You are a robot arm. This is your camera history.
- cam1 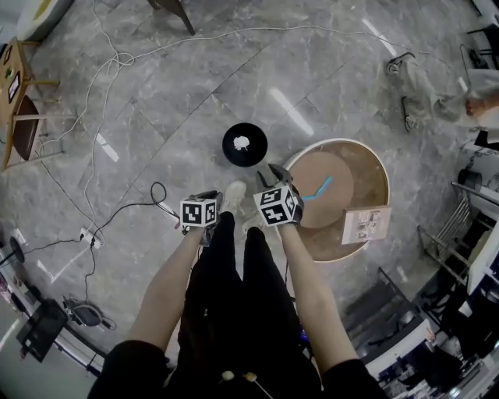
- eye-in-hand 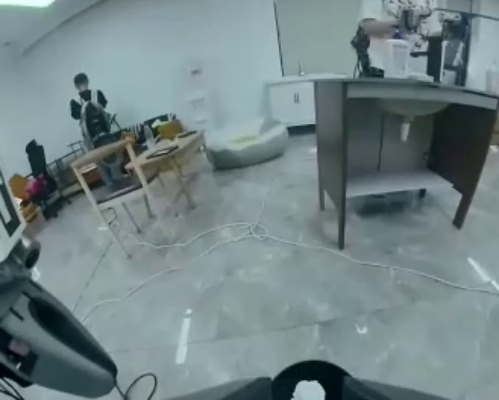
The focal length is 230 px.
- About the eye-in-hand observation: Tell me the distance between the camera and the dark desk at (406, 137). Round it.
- 0.94 m.
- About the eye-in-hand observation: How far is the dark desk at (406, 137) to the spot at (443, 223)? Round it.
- 0.57 m.
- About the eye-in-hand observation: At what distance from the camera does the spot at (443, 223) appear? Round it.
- 1.02 m.
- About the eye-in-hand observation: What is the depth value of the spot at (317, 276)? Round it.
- 0.91 m.
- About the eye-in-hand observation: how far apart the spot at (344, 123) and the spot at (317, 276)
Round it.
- 0.62 m.
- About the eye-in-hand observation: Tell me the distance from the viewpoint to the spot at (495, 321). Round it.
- 0.45 m.
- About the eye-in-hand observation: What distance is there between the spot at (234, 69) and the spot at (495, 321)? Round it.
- 3.81 m.
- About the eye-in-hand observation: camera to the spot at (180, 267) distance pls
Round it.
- 1.20 m.
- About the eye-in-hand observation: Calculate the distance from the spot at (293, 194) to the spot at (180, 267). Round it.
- 0.90 m.
